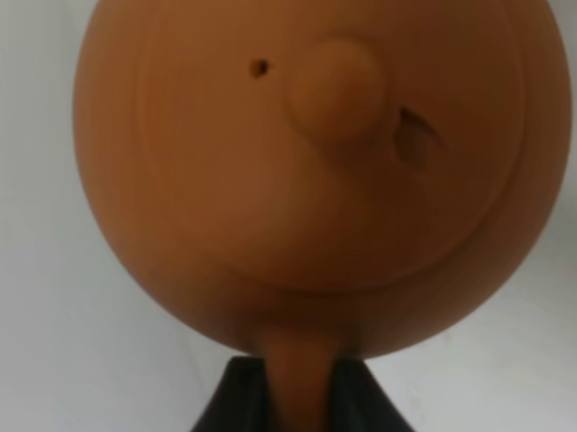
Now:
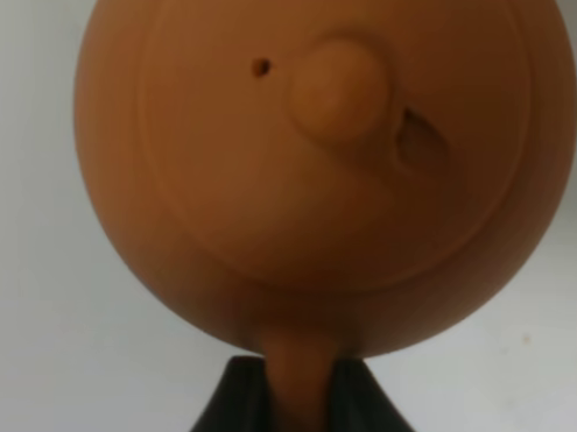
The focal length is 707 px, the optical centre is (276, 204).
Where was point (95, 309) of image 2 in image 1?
[1, 248]
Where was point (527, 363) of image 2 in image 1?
[442, 361]
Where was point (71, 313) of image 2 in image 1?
out of view
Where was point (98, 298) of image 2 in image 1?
[8, 237]
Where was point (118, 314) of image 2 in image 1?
[26, 258]
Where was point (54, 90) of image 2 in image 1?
[5, 9]
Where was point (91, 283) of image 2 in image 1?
[3, 220]
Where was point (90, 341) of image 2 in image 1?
out of view
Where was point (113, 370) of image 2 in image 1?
[9, 316]
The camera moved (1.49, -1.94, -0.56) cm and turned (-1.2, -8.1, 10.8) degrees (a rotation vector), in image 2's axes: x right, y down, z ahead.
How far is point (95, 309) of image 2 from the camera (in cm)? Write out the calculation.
Same point in image 1: (1, 248)
Lens distortion: small
Without the rotation = (1, 248) rotated by (1.2, 8.1, -10.8) degrees = (122, 271)
Parallax in y = 271 - 309 = -38 px
Pixels from centre = 271 - 204 = 67 px
Depth = (focal length * move down - pixels from centre * move ahead) / parallax = (707 * (-1.94) - 67 * (-0.56)) / (-38) = (-1371.58 - (-37.52)) / (-38) = -1334.06 / (-38) = 35.1 cm
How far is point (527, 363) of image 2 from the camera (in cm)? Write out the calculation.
Same point in image 1: (442, 361)
Lens distortion: small
Without the rotation = (442, 361) rotated by (1.2, 8.1, -10.8) degrees = (577, 308)
Parallax in y = 308 - 363 = -55 px
Pixels from centre = 308 - 204 = 104 px
Depth = (focal length * move down - pixels from centre * move ahead) / parallax = (707 * (-1.94) - 104 * (-0.56)) / (-55) = (-1371.58 - (-58.24)) / (-55) = -1313.34 / (-55) = 23.9 cm
